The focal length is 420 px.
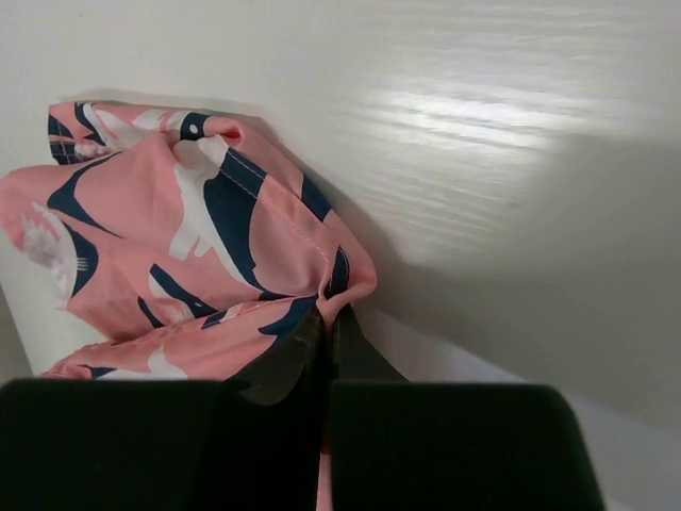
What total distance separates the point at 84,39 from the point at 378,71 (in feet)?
0.583

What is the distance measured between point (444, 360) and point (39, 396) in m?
0.125

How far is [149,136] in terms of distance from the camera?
0.571 feet

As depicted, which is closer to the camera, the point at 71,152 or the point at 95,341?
the point at 71,152

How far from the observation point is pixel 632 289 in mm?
101

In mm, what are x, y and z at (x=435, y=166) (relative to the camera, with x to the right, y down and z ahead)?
(25, -25, 122)

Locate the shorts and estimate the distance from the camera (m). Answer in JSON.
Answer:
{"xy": [181, 224], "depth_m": 0.168}

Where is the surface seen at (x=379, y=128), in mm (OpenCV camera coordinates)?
(9, -38, 129)

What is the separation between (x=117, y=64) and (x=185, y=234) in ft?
0.333

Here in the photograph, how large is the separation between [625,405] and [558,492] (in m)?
0.104

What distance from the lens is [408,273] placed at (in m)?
0.139

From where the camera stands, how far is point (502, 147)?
10.9 centimetres

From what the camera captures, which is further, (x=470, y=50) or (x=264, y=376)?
(x=470, y=50)

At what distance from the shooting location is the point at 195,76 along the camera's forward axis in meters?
0.171

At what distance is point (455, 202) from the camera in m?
0.122

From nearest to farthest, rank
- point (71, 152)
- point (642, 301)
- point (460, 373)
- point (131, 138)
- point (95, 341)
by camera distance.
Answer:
point (642, 301) < point (460, 373) < point (131, 138) < point (71, 152) < point (95, 341)

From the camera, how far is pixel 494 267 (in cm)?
12.1

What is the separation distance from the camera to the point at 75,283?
0.239m
